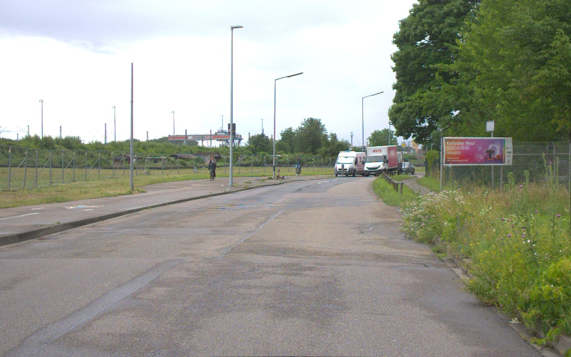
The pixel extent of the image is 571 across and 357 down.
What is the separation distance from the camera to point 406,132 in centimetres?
7745

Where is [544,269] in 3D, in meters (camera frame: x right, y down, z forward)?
(2.46, 0.89, 9.57)

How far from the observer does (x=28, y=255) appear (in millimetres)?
15533

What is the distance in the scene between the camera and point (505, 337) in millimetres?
8976

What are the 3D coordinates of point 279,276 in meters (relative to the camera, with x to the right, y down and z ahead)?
(-0.05, 1.26, 12.67)

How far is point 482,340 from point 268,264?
5617 mm

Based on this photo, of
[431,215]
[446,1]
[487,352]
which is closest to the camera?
[487,352]

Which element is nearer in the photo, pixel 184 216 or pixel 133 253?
pixel 133 253

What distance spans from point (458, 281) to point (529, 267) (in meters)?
2.90

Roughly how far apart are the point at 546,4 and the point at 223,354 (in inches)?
915

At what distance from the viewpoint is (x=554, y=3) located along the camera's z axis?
27838 mm

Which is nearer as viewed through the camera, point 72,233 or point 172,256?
point 172,256

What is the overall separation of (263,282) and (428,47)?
5733 cm

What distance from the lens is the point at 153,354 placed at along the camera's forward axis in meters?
7.71

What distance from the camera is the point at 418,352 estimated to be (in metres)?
7.98

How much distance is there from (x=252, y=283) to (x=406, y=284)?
186 centimetres

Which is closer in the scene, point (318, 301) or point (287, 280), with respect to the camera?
point (318, 301)

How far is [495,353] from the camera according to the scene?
803 centimetres

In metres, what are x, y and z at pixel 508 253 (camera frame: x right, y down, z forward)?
(2.37, 0.83, 10.74)

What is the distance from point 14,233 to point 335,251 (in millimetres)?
5921

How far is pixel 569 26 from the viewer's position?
27429mm

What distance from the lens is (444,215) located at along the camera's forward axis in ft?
62.7

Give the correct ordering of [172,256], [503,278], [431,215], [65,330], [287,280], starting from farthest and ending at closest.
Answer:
[431,215] > [172,256] > [287,280] > [503,278] > [65,330]
